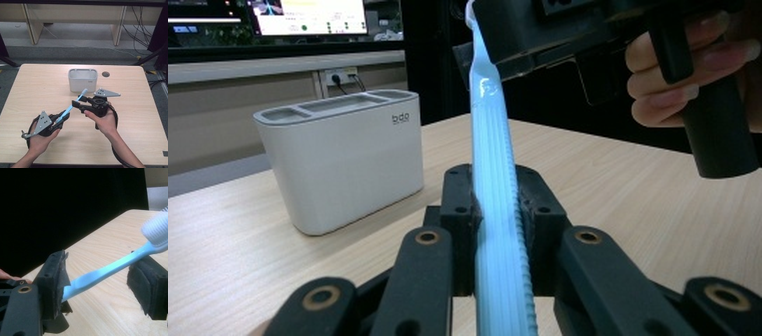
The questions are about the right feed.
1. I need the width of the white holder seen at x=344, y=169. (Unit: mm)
138mm
